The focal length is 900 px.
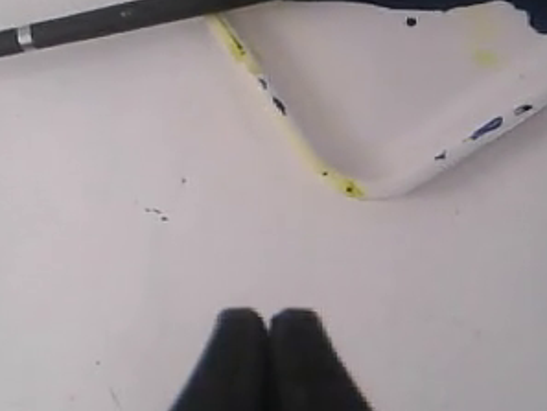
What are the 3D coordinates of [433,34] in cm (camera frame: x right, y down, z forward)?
(6.0, -6.4, 33.7)

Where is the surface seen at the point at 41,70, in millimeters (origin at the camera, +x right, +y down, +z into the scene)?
(-90, -52, 346)

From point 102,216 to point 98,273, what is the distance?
21 mm

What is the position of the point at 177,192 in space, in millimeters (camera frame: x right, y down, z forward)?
(-36, -5, 343)

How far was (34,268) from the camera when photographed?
0.345 metres

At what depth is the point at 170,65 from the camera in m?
0.344

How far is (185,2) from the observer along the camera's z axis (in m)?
0.324

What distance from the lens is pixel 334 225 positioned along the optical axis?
1.113ft

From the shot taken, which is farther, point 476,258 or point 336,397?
point 476,258

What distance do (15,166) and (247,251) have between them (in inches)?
3.74

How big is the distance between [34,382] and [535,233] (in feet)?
0.633

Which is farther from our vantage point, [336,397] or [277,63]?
[277,63]

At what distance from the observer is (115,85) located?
345 mm

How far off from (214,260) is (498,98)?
0.395ft

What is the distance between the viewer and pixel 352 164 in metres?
0.330

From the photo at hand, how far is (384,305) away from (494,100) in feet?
0.279

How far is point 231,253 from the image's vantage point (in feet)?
1.119

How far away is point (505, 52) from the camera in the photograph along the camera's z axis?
1.100 ft

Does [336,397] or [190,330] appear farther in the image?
[190,330]

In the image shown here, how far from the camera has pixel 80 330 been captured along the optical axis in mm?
343
